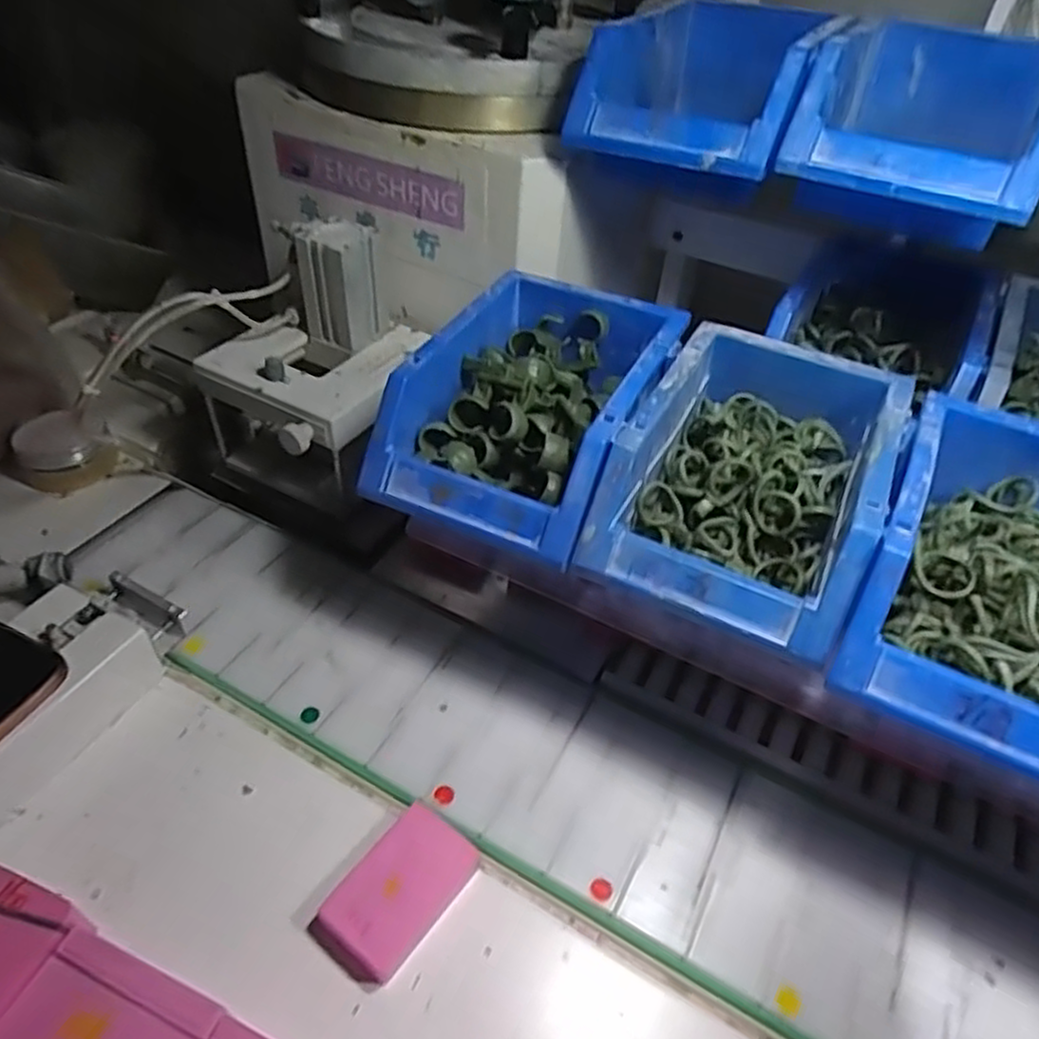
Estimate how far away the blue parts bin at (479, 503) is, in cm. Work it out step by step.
Edges: (564, 282), (464, 529)
Actual size ≈ 15.3 cm
Size in the image = √((564 - 464)² + (529 - 282)²) = 266 px
Focal length ≈ 740 px
Depth = focal length · actual size / size in the image = 740 · 15.3 / 266 = 42.6 cm
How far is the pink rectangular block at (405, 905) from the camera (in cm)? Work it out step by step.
Edges: (452, 825), (337, 963)
Actual size ≈ 8.8 cm
Size in the image = √((452 - 337)² + (963 - 825)²) = 180 px
Depth = focal length · actual size / size in the image = 740 · 8.8 / 180 = 36.2 cm
